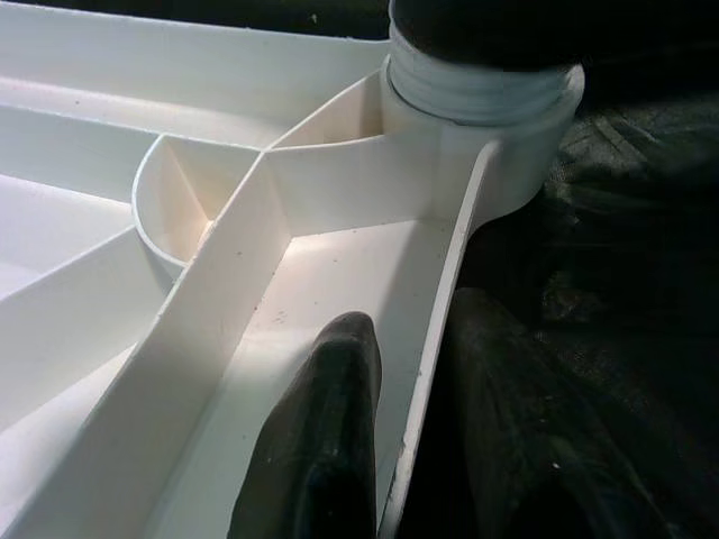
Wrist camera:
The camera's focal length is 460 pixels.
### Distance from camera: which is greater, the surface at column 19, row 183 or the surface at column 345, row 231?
The surface at column 19, row 183

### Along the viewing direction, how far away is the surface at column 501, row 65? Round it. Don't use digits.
Ten centimetres

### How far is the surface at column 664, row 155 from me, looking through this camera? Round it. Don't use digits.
Fifteen centimetres

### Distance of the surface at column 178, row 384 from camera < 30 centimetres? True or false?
True

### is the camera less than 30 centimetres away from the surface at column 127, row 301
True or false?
True

